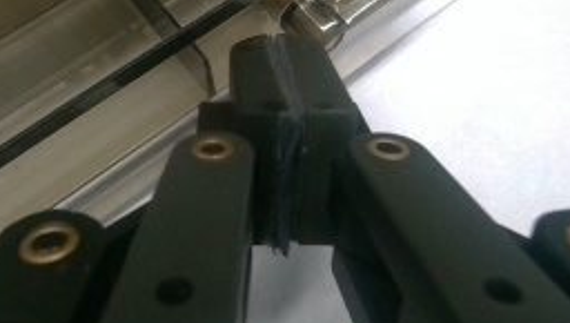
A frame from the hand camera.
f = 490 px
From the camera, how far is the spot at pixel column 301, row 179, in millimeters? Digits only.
84

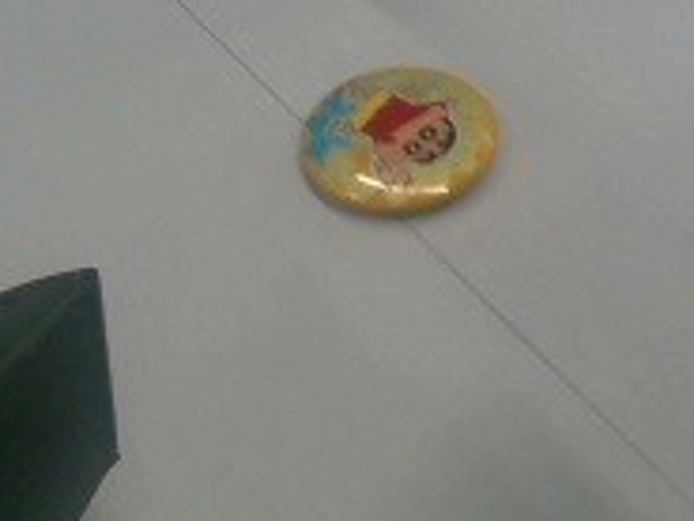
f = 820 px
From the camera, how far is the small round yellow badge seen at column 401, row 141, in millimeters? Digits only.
178

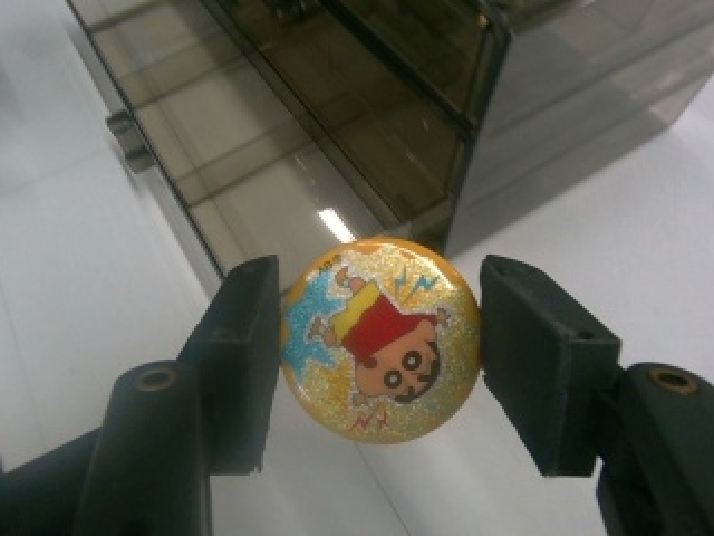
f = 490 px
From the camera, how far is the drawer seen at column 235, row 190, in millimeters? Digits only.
210

